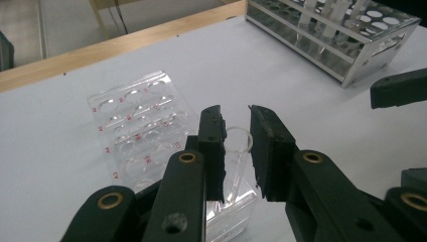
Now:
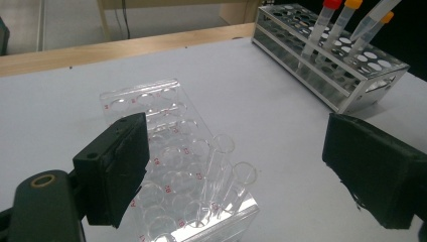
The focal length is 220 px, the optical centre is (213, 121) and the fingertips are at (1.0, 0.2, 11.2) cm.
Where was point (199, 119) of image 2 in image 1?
[190, 109]
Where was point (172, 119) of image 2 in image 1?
[163, 113]
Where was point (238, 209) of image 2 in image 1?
[235, 199]
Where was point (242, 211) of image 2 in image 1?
[239, 201]
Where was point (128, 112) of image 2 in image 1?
[117, 112]
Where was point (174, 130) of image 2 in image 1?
[165, 125]
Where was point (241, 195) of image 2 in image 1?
[236, 184]
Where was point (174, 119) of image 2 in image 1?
[165, 113]
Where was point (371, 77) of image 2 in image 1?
[376, 38]
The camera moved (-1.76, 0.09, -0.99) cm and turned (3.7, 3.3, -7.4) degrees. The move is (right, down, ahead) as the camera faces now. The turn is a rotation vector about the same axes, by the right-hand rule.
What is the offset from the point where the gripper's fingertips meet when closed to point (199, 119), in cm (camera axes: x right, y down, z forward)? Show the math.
Match in image 1: (190, 109)
Lens distortion: small
Corrected for the turn = (190, 109) rotated by (-3.7, -3.3, 7.4) degrees = (178, 119)
Shift in x = 178 − 199 = -21 px
Pixels from centre = 178 − 213 = -35 px
Depth = (focal length × move right − pixels from centre × move ahead) / shift = (220 × (-1.76) − (-35) × (-0.99)) / (-21) = (-387.2 − 34.65) / (-21) = -421.85 / (-21) = 20.1 cm
Right of the camera = (x − centre x) × depth / focal length = (199 − 213) × 20.1 / 220 = -1.3 cm
Down from the camera = (y − centre y) × depth / focal length = (119 − 121) × 20.1 / 220 = -0.2 cm
From the fingertips = (right, down, depth) − fingertips = (-1.3, -0.2, 20.1) − (1.0, 0.2, 11.2) = (-2.3, -0.4, 8.9) cm
Between the fingers? no
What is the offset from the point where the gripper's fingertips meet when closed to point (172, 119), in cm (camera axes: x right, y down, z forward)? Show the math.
Match in image 1: (163, 113)
Lens distortion: small
Corrected for the turn = (163, 113) rotated by (-3.7, -3.3, 7.4) degrees = (150, 120)
Shift in x = 150 − 172 = -22 px
Pixels from centre = 150 − 213 = -63 px
Depth = (focal length × move right − pixels from centre × move ahead) / shift = (220 × (-1.76) − (-63) × (-0.99)) / (-22) = (-387.2 − 62.37) / (-22) = -449.57 / (-22) = 20.4 cm
Right of the camera = (x − centre x) × depth / focal length = (172 − 213) × 20.4 / 220 = -3.8 cm
Down from the camera = (y − centre y) × depth / focal length = (119 − 121) × 20.4 / 220 = -0.2 cm
From the fingertips = (right, down, depth) − fingertips = (-3.8, -0.2, 20.4) − (1.0, 0.2, 11.2) = (-4.8, -0.4, 9.2) cm
Between the fingers? no
